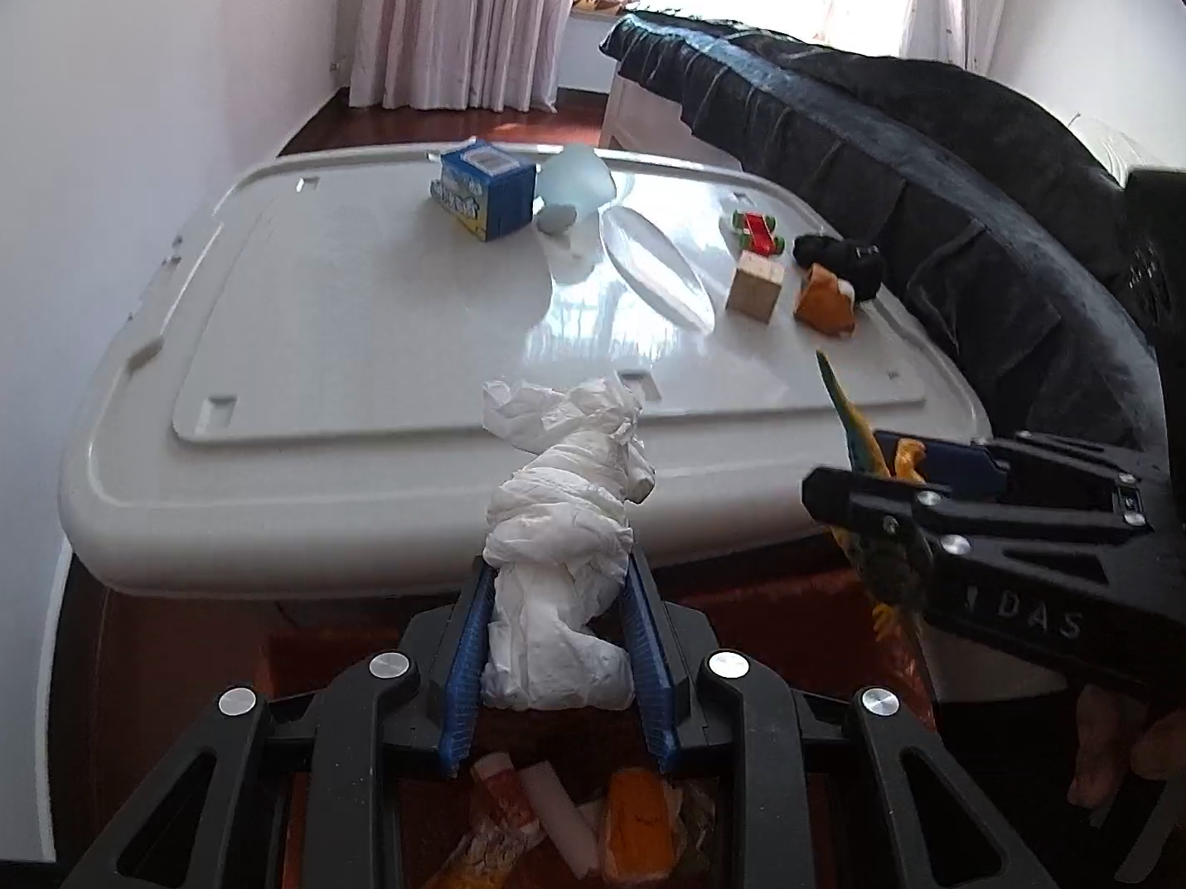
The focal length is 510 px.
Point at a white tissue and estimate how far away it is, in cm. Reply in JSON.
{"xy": [559, 537], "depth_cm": 10.1}
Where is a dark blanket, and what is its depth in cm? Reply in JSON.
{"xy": [932, 162], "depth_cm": 37.1}
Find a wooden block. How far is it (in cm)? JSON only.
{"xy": [757, 278], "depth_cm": 32.3}
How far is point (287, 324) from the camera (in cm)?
26.4
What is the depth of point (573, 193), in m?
0.369
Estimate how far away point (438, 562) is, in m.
0.195
